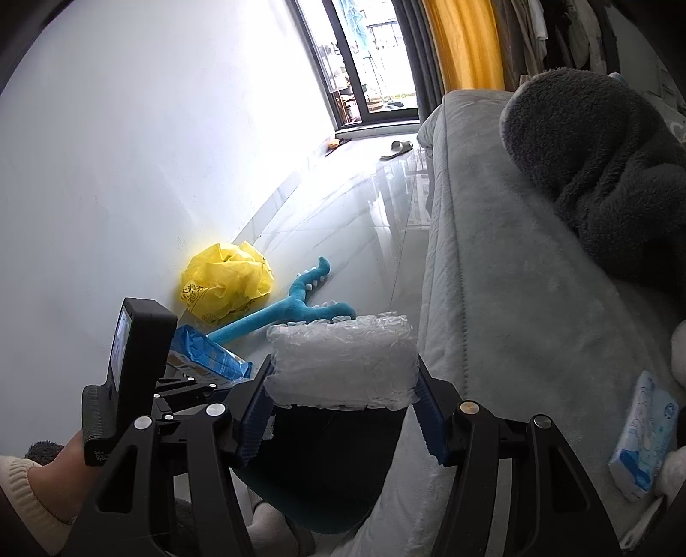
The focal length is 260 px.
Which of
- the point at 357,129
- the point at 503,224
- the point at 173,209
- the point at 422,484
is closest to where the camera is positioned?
the point at 422,484

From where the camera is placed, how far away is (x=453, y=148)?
15.60 inches

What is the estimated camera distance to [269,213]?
4.215 ft

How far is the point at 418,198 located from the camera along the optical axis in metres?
1.058

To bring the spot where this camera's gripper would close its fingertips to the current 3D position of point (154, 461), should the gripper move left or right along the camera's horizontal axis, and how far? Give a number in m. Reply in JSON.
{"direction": "left", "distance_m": 0.054}

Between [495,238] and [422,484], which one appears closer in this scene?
[422,484]

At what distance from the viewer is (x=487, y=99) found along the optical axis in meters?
0.557

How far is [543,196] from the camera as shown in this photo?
22.5 cm

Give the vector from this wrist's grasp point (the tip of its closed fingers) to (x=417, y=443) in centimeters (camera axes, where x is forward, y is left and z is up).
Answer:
(2.8, -5.1, -7.2)

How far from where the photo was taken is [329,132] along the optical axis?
1.810m

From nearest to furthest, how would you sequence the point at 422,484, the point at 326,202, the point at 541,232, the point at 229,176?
1. the point at 422,484
2. the point at 541,232
3. the point at 229,176
4. the point at 326,202

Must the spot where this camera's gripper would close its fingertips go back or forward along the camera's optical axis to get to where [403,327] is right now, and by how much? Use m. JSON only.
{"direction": "back", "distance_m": 0.029}

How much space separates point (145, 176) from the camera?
2.104ft

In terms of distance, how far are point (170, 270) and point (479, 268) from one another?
0.946 m

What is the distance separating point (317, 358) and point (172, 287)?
93.5cm

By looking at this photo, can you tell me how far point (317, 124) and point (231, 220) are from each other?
1122 millimetres

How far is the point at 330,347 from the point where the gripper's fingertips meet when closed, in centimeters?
3.6

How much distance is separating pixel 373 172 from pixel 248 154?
26.23 inches

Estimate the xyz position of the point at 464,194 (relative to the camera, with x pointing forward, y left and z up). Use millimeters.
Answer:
(286, -150, 116)

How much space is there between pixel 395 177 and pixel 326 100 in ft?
3.728

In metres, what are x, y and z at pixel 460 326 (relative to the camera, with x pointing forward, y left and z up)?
(0.178, -0.086, -0.027)

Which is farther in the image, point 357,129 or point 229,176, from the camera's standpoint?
point 357,129

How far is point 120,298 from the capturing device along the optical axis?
0.611 metres

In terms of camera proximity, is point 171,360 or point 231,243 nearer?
point 171,360

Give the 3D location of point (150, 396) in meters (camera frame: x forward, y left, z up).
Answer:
(0.123, 0.121, -0.067)

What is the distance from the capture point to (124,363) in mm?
108

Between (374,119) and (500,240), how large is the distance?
2.114m
